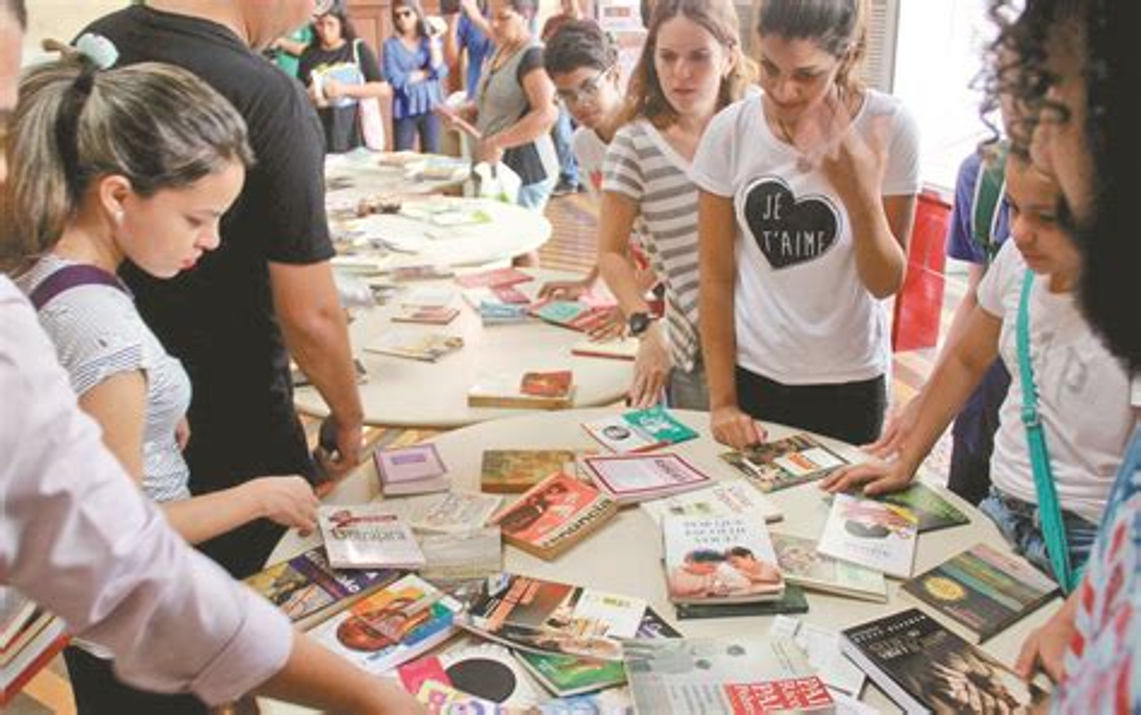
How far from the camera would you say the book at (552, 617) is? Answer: 6.5 ft
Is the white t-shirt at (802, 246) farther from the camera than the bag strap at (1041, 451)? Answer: yep
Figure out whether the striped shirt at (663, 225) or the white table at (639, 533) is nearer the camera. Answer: the white table
